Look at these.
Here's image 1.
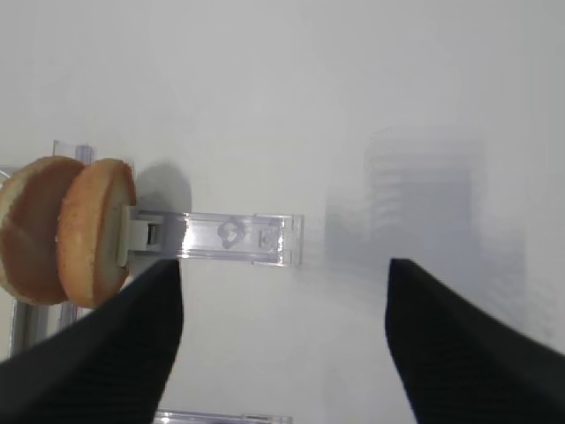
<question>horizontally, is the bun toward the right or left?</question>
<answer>Left.</answer>
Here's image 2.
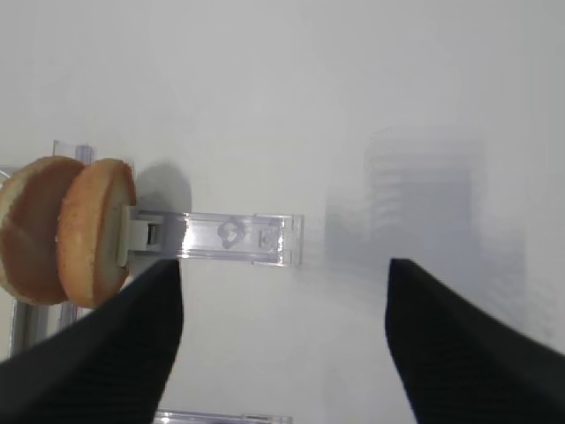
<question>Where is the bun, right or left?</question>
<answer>Left.</answer>
